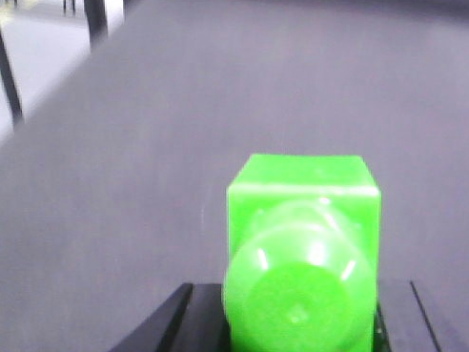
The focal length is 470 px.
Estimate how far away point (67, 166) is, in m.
0.466
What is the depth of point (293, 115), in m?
0.576
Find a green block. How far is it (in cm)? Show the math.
Location: (305, 212)
Edge pixels: (224, 289), (375, 296)
Size in pixels = sqrt((375 - 224)^2 + (296 - 289)^2) = 151 px
Real size: about 3.0 cm
Distance = focal length * real size / size in pixels = 470 * 3.0 / 151 = 9.3 cm
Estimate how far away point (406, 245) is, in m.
0.423
